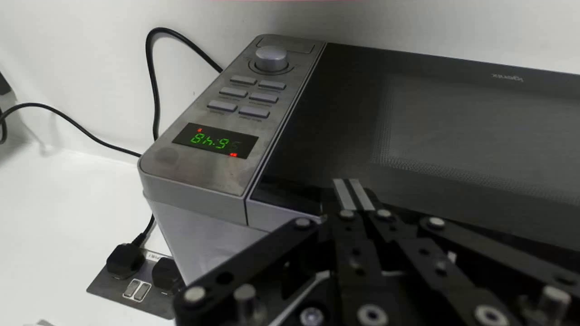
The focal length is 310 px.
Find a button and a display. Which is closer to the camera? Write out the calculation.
Button: at (216, 104), depth: about 24.6 cm
Display: at (214, 139), depth: about 21.6 cm
Comparison: 21.6 < 24.6
Closer to the camera: display
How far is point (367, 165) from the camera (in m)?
0.203
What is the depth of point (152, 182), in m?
0.193
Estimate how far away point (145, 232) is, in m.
0.531
